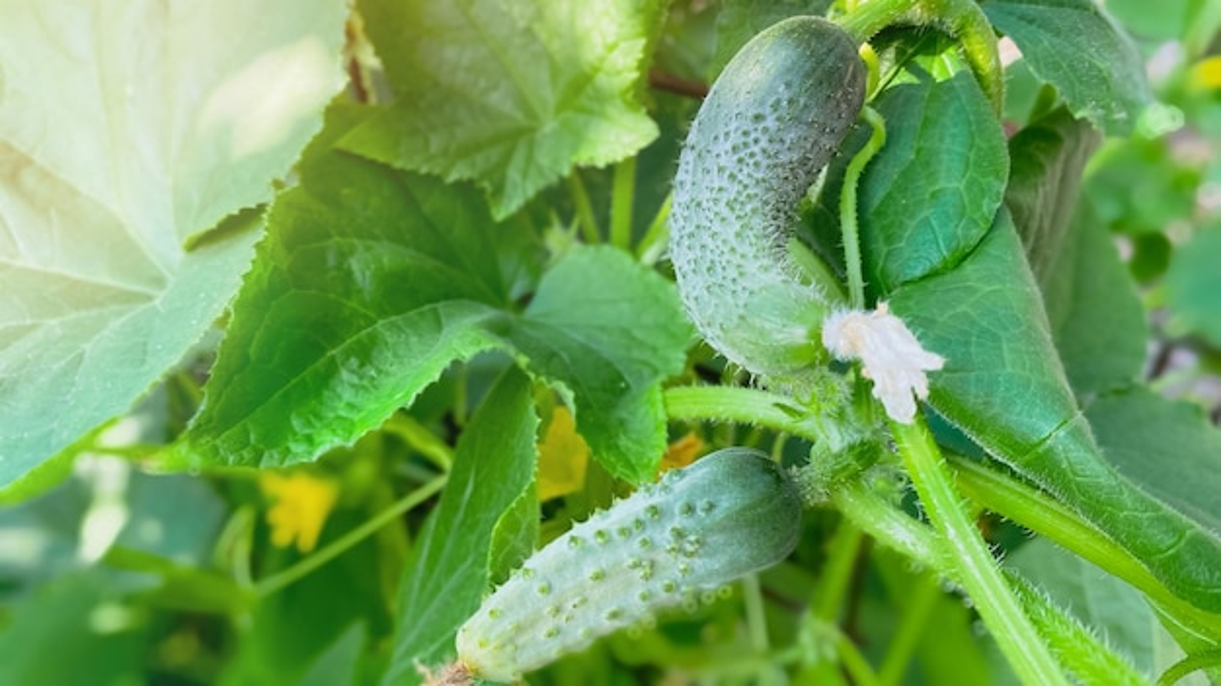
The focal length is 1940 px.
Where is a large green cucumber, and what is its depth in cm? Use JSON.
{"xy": [763, 190], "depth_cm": 51.8}
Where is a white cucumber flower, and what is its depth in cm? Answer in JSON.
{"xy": [884, 357], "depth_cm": 48.3}
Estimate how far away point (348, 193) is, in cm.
62.3
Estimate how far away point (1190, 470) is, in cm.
62.4
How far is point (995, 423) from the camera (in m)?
0.498
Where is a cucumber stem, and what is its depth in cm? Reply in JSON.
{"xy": [851, 205], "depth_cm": 55.7}
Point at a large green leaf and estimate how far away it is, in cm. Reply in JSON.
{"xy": [424, 314], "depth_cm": 60.3}
